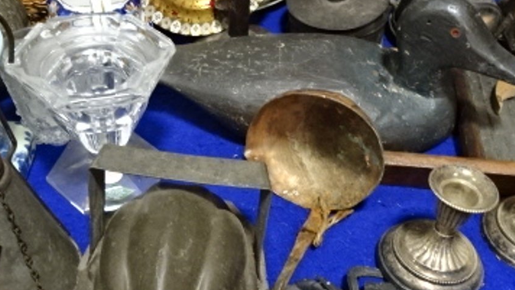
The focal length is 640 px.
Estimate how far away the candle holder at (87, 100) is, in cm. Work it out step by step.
Edge pixels: (86, 13), (85, 212)
Physical span ≈ 15.5 cm
Span in the image = sqrt((86 - 85)^2 + (212 - 13)^2) = 199 px
Distance from the camera = focal length * physical span / span in the image = 640 * 15.5 / 199 = 49.8 cm
